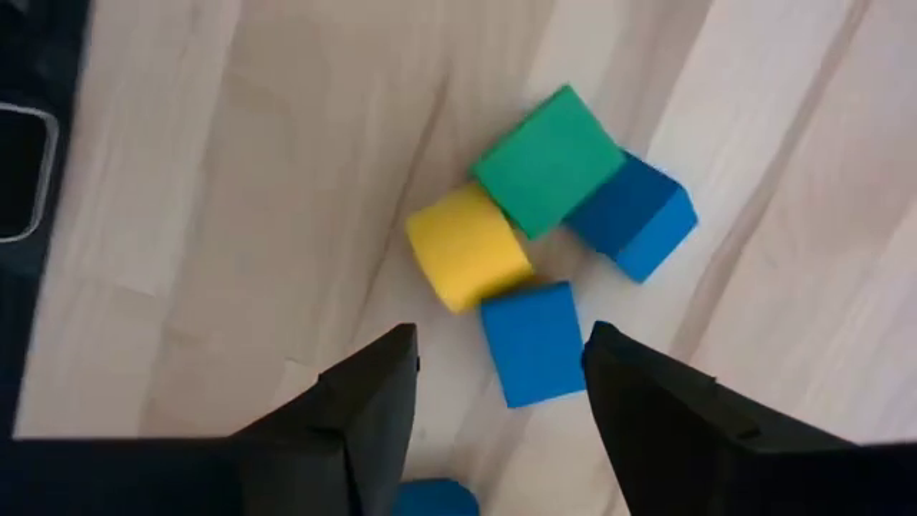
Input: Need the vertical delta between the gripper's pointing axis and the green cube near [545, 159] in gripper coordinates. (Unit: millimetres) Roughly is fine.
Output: 35 millimetres up.
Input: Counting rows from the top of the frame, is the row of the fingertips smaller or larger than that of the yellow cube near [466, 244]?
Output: Larger.
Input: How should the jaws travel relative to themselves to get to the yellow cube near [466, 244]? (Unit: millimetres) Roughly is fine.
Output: 8 millimetres left, 9 millimetres up, 42 millimetres forward.
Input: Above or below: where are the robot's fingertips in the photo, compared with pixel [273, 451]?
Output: Above.
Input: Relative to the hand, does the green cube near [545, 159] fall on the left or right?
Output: Right.
